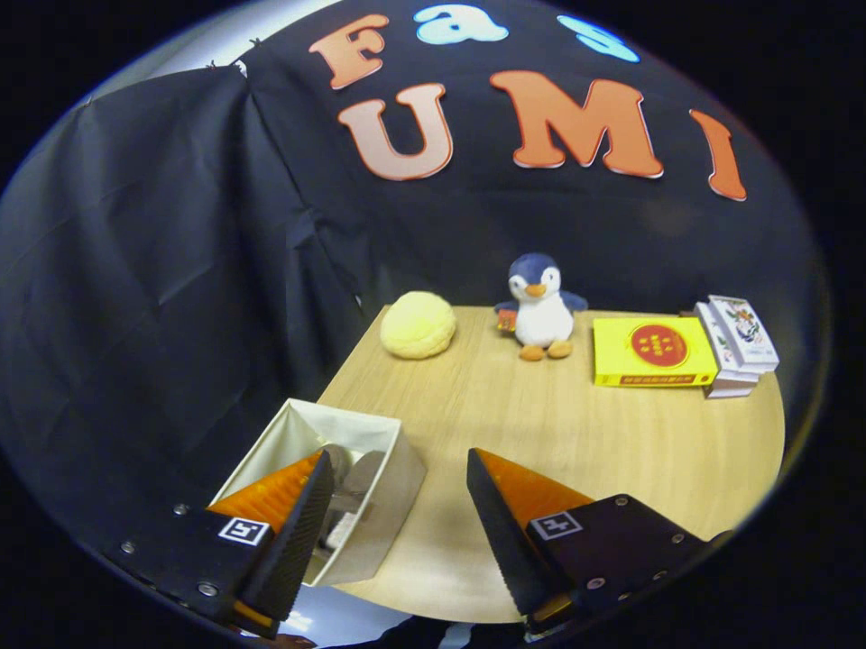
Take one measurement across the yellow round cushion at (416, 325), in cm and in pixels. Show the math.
Real span ≈ 15.6 cm
Edge pixels: (382, 320), (455, 331)
Span in pixels = √((455 - 382)² + (331 - 320)²) = 74 px
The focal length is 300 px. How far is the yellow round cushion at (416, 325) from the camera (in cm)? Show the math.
Distance = focal length · real span / span in pixels = 300 · 15.6 / 74 = 63.2 cm
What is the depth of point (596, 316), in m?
0.586
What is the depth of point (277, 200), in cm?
80.6
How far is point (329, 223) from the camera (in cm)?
91.3
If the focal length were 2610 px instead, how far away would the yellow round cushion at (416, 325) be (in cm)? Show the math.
Distance = focal length · real span / span in pixels = 2610 · 15.6 / 74 = 550.2 cm
